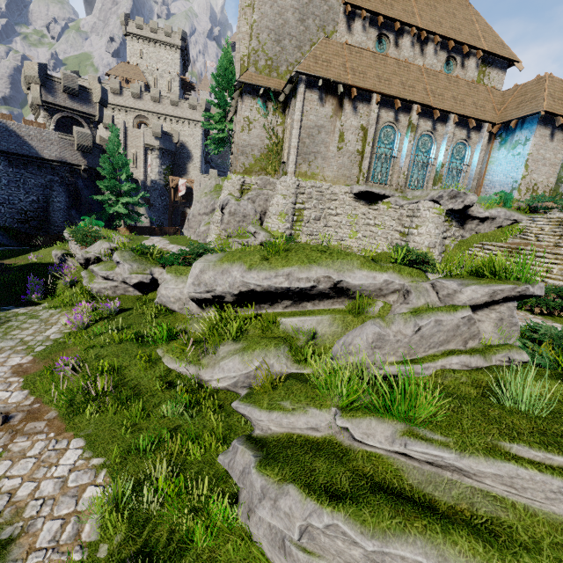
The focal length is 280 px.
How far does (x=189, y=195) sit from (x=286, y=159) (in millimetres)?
38158

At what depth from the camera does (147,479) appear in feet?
15.5

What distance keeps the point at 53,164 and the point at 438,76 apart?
3418cm

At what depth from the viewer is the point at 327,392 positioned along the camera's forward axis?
14.7ft

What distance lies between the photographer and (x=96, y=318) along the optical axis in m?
10.4

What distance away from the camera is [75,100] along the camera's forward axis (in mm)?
30266

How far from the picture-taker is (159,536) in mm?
4145

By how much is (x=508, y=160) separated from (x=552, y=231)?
23.9ft

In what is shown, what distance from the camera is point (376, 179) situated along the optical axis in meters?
19.5

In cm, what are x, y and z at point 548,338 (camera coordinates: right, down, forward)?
(579, 123, 611)

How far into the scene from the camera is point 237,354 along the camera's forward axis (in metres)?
7.13

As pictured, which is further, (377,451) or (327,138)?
(327,138)

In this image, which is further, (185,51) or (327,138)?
(185,51)

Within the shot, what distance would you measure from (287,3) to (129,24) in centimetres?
5508

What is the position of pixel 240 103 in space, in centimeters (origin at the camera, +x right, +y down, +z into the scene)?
(-283, -1232, 1947)

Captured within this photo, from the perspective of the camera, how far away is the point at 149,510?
4.44 meters

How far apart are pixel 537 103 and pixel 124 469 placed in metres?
27.3

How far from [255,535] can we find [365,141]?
1998 centimetres

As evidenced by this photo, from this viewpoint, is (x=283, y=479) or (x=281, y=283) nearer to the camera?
(x=283, y=479)

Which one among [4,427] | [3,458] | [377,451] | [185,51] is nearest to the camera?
[377,451]

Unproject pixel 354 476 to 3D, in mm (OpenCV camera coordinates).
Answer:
(869, 2332, 3369)

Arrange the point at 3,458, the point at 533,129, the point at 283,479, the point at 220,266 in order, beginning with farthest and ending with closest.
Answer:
the point at 533,129, the point at 220,266, the point at 3,458, the point at 283,479

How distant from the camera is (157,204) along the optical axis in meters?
48.1
